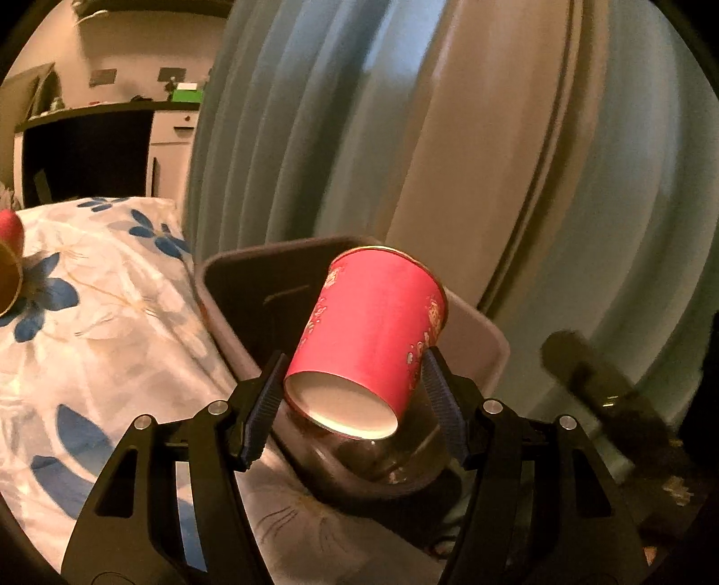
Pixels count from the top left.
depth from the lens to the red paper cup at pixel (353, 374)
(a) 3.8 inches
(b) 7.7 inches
(a) 3.8 inches
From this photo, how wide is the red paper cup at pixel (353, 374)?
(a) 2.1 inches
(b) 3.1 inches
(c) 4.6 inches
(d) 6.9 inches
(a) 2.1 inches
